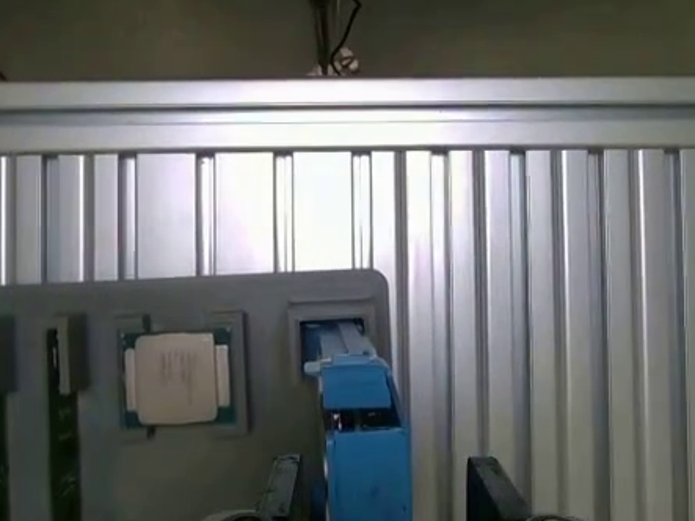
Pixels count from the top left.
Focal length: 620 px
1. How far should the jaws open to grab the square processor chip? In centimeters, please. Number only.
4.9
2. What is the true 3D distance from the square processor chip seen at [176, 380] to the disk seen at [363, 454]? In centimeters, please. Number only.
15.8
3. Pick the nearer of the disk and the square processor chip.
disk
